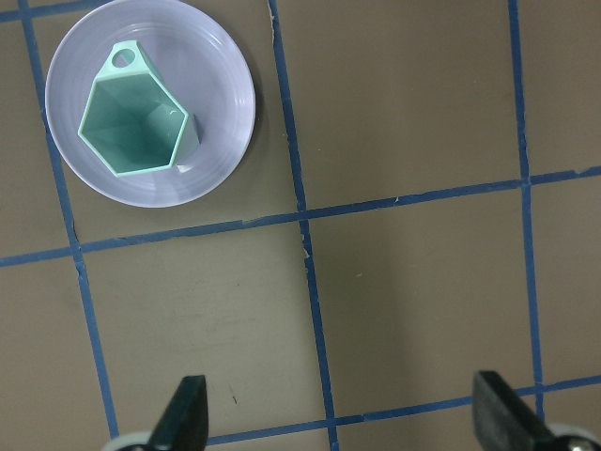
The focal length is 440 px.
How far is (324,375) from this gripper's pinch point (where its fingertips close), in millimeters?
345

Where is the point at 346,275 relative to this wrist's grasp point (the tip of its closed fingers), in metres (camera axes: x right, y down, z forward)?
(0.035, -0.005, 0.314)

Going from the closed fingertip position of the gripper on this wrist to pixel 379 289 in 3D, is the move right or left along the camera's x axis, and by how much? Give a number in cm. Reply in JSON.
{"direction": "right", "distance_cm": 7.2}

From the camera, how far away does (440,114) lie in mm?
454

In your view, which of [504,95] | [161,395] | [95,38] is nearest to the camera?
[95,38]

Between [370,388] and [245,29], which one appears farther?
[370,388]

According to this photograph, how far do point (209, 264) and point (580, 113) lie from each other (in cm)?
42.6

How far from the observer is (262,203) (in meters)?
0.461

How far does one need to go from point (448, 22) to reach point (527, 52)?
0.089 m

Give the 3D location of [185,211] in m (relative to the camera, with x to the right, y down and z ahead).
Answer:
(-0.124, -0.016, 0.460)

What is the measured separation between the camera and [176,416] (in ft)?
0.395

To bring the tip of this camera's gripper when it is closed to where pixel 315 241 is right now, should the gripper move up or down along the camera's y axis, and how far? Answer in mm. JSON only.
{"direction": "up", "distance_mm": 42}

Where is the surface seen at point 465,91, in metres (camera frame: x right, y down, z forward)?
(0.168, -0.141, 0.452)

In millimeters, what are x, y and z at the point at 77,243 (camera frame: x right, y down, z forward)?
(-238, 17, 460)

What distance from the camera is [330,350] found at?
48.5 cm

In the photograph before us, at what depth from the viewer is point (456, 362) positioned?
0.491 metres

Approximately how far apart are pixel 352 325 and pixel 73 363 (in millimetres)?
308

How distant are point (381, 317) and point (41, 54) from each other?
0.446 m

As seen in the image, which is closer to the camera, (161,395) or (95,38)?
(95,38)

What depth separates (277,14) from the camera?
17.26 inches

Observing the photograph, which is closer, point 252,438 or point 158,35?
point 158,35

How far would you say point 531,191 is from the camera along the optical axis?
46.8cm

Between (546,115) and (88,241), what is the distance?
0.501 m

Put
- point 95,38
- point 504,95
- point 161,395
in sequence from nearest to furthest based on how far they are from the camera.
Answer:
point 95,38
point 504,95
point 161,395

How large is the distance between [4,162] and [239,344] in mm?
310

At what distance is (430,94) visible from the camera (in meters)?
0.451

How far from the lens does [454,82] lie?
1.478 feet
